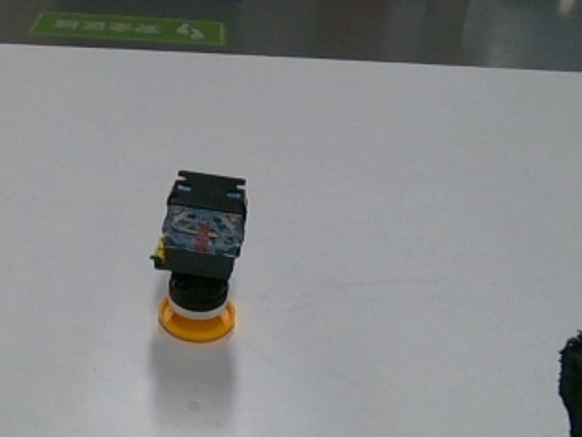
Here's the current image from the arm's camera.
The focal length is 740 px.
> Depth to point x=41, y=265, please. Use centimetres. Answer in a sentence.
The depth of point x=41, y=265 is 38.9 cm.
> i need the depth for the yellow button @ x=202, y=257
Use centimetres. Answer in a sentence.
The camera sees the yellow button @ x=202, y=257 at a depth of 31.9 cm.
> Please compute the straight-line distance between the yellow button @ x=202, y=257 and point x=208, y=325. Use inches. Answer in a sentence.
The real-world distance between the yellow button @ x=202, y=257 and point x=208, y=325 is approximately 1.8 in.
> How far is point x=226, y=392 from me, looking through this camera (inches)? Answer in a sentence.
The distance from the camera to point x=226, y=392 is 12.7 in.
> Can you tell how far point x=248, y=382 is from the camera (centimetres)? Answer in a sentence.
Seen from the camera, point x=248, y=382 lies at a depth of 33.0 cm.
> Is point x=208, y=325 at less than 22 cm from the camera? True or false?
False
